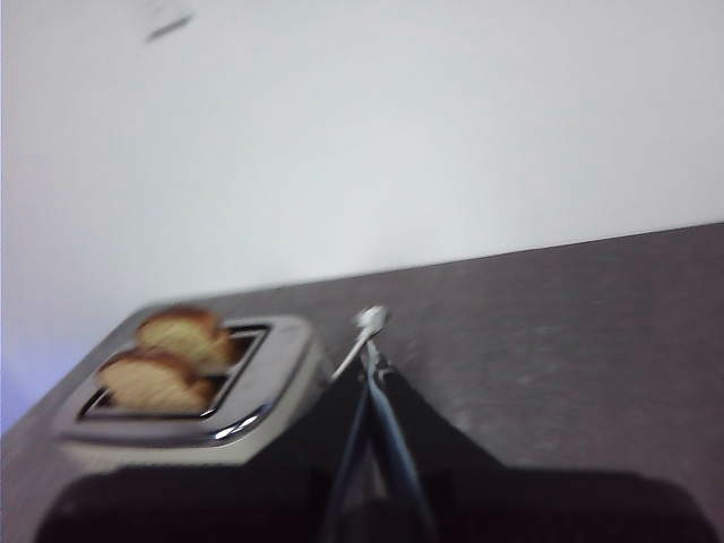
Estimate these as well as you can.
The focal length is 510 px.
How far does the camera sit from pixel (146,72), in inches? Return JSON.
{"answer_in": 33.0}

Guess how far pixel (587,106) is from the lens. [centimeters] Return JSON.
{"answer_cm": 67.3}

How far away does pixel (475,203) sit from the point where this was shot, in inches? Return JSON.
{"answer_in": 31.3}

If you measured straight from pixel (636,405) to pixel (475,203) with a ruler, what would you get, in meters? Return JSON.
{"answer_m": 0.393}

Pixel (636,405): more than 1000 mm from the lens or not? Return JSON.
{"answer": false}

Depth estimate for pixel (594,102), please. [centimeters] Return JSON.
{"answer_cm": 66.8}

